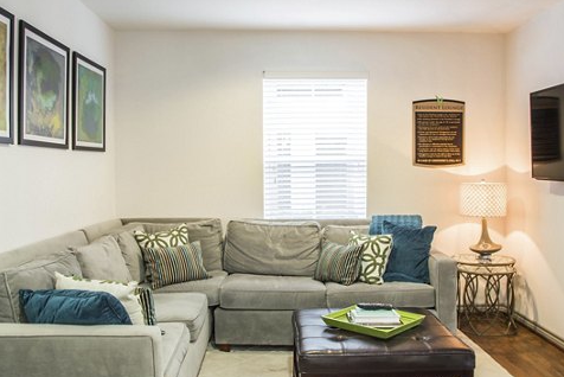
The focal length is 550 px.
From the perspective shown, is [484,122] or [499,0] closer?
[499,0]

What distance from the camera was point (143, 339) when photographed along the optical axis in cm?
215

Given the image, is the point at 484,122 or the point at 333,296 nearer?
the point at 333,296

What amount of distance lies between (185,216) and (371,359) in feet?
8.61

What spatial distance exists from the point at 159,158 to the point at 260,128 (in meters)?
0.92

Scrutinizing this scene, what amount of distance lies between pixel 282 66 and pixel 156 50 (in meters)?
1.10

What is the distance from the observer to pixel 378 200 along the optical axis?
4846 mm

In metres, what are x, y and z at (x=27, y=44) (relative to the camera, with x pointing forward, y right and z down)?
(3.06, -1.42, -0.80)

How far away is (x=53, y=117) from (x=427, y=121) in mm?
3041

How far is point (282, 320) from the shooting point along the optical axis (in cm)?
380

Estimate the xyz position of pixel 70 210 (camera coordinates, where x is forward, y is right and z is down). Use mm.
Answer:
(3728, -1444, 150)

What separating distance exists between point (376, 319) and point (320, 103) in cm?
242

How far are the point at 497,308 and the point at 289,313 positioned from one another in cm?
192

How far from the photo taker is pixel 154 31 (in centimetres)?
475

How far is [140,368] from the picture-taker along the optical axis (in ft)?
7.02

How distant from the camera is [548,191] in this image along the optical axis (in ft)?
13.5

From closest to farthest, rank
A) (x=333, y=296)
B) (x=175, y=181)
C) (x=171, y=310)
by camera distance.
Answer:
(x=171, y=310), (x=333, y=296), (x=175, y=181)

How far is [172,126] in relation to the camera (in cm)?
477

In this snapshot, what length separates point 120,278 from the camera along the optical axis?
3218 mm

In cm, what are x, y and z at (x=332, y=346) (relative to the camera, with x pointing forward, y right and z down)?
(263, 24, 76)

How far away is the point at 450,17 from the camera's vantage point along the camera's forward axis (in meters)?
4.34

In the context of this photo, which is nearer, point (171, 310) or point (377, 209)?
point (171, 310)

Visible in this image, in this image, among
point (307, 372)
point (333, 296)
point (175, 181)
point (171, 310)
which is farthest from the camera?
point (175, 181)
